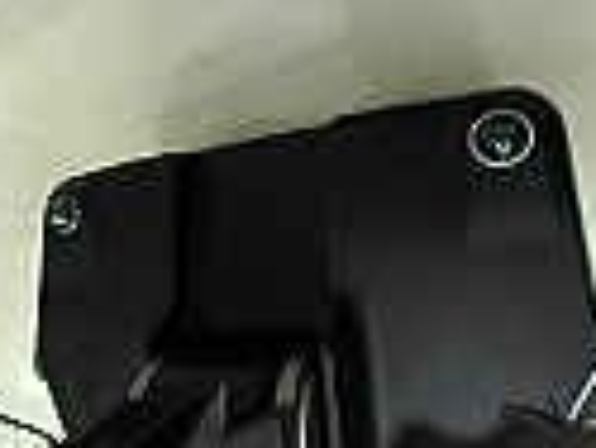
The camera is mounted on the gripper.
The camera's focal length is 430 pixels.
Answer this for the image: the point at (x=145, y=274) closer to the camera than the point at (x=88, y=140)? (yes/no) yes
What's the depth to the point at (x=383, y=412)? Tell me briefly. Estimated at 398 millimeters.
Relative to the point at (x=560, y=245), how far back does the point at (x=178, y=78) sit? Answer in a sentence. The point at (x=178, y=78) is 488 millimeters farther back.
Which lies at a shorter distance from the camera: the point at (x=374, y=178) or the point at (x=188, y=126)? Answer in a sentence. That's the point at (x=374, y=178).
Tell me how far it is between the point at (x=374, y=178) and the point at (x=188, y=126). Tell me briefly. Around 535 millimeters.
